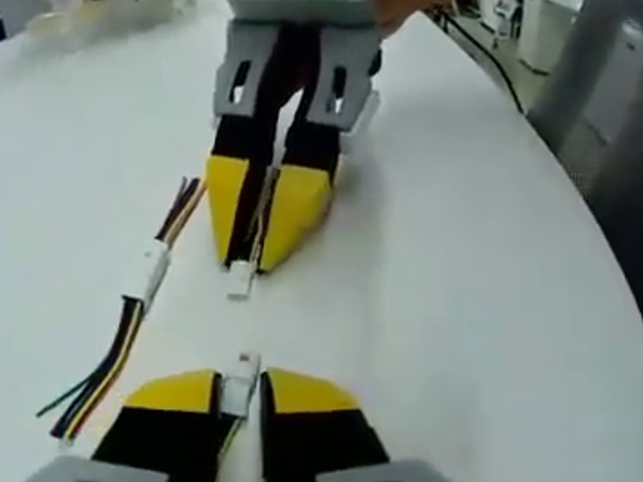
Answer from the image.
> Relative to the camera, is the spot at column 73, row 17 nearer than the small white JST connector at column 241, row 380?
nope
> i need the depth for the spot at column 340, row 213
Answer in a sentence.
As far as I can tell, the spot at column 340, row 213 is 20.2 centimetres from the camera.
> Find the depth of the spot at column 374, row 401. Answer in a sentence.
The spot at column 374, row 401 appears at a camera distance of 12.8 centimetres.
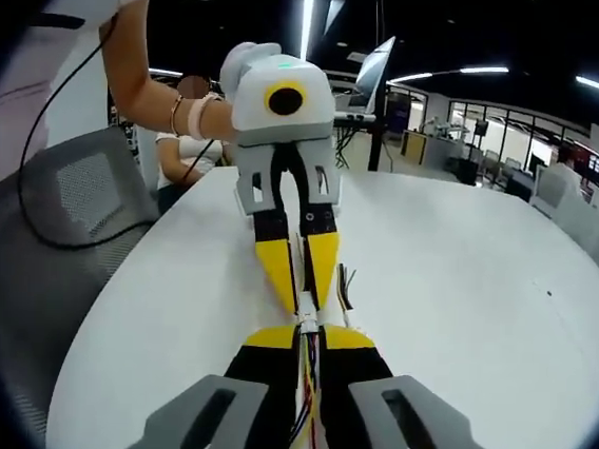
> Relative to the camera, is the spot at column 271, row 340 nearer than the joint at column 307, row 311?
yep
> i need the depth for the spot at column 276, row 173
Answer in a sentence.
As far as I can tell, the spot at column 276, row 173 is 17.7 centimetres from the camera.
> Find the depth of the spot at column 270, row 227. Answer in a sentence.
The spot at column 270, row 227 appears at a camera distance of 14.5 centimetres.
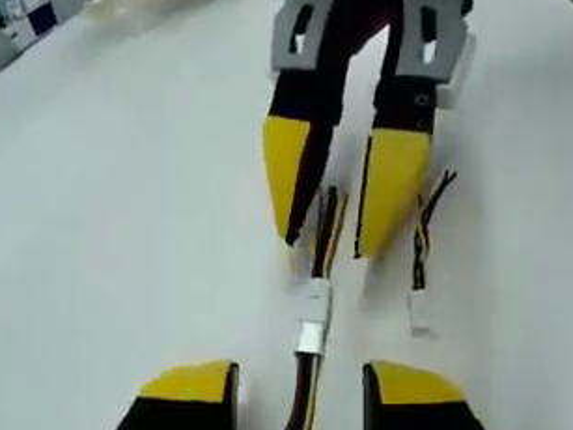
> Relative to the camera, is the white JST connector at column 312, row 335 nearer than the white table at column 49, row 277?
yep
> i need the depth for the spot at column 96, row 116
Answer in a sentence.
As far as I can tell, the spot at column 96, row 116 is 36.4 centimetres from the camera.
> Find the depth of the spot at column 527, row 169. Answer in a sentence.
The spot at column 527, row 169 appears at a camera distance of 18.7 centimetres.
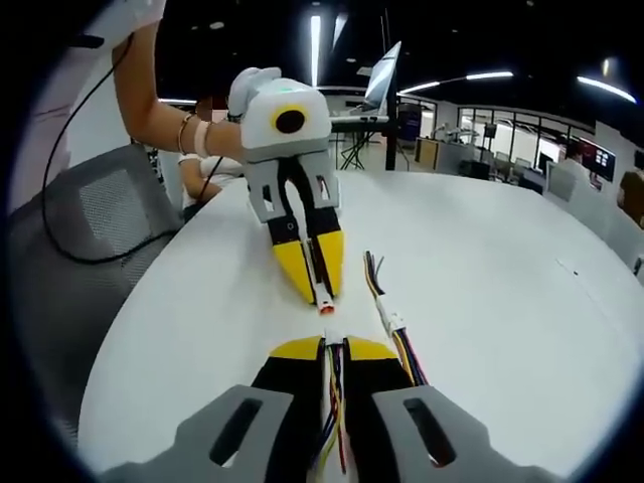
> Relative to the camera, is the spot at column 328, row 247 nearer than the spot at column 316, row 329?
nope
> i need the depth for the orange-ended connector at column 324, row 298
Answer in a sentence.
As far as I can tell, the orange-ended connector at column 324, row 298 is 15.3 centimetres from the camera.
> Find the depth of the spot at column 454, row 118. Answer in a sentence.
The spot at column 454, row 118 appears at a camera distance of 468.1 centimetres.
